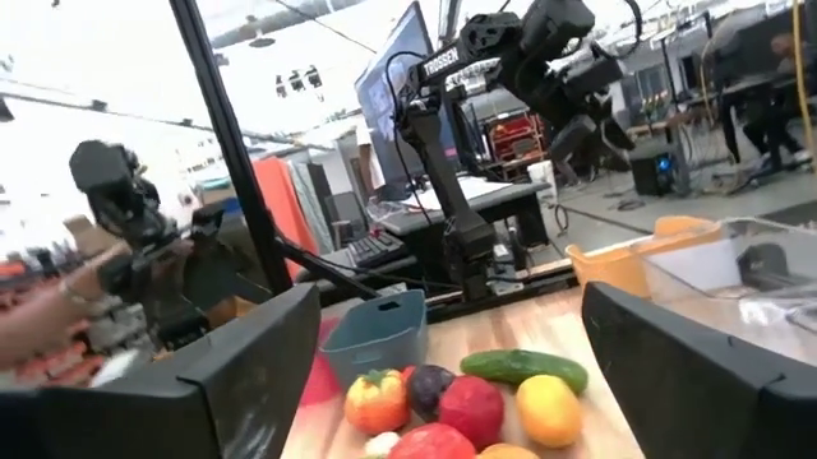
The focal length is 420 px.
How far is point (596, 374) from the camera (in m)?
0.477
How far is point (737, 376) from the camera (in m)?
0.061
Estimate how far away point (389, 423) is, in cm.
46.7
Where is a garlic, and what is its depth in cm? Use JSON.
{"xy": [384, 439], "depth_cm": 42.5}
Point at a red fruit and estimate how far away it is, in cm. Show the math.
Pixel: (472, 402)
Opposite edges: (446, 389), (500, 428)
Span in pixels = sqrt((500 - 446)^2 + (428 - 389)^2) = 67 px
Real span ≈ 6.3 cm
Distance from the camera = focal length * real span / span in pixels = 420 * 6.3 / 67 = 39.5 cm
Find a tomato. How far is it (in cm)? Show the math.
Pixel: (375, 407)
Opposite edges: (345, 408), (406, 398)
Span in pixels = sqrt((406 - 345)^2 + (408 - 398)^2) = 62 px
Real span ≈ 7.3 cm
Distance from the camera = focal length * real span / span in pixels = 420 * 7.3 / 62 = 49.5 cm
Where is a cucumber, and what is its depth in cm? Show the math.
Pixel: (508, 367)
Opposite edges: (463, 358), (587, 378)
Span in pixels = sqrt((587 - 463)^2 + (378 - 358)^2) = 126 px
Real span ≈ 15.6 cm
Distance from the camera = focal length * real span / span in pixels = 420 * 15.6 / 126 = 52.0 cm
